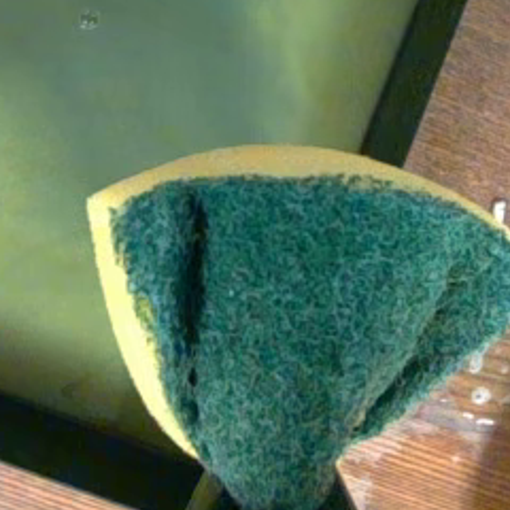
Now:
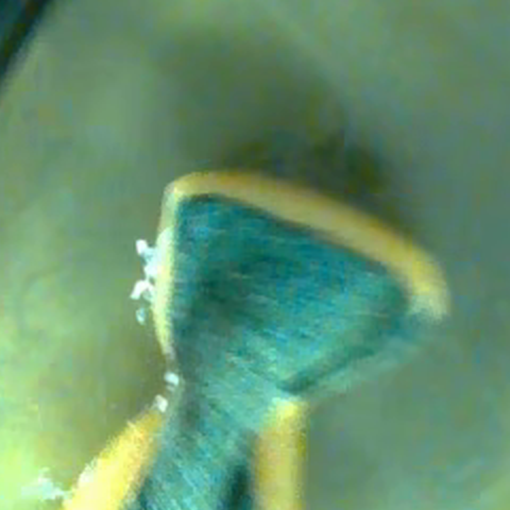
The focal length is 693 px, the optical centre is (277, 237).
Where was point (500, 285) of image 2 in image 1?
[222, 40]
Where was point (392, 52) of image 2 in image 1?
out of view
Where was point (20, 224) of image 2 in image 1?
out of view
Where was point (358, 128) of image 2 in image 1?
out of view
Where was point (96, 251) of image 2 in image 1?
out of view
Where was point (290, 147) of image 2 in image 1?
out of view
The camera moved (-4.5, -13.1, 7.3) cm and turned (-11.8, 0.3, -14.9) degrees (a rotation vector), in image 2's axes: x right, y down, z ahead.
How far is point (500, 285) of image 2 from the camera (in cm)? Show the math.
Match in image 1: (222, 40)
Lens distortion: small
Without the rotation = (222, 40) rotated by (11.8, -0.3, 14.9) degrees = (290, -134)
Disparity in y = -134 - 285 = -419 px
Pixels from centre = -134 - 237 = -371 px
Depth = (focal length × move down - pixels from centre × move ahead) / disparity = (693 × (-13.1) - (-371) × 7.3) / (-419) = (-9078.3 - (-2708.3)) / (-419) = -6370 / (-419) = 15.2 cm
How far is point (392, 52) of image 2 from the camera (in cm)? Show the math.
Match in image 1: out of view, so can't triangulate
Depth by eye ≈ 13.7 cm
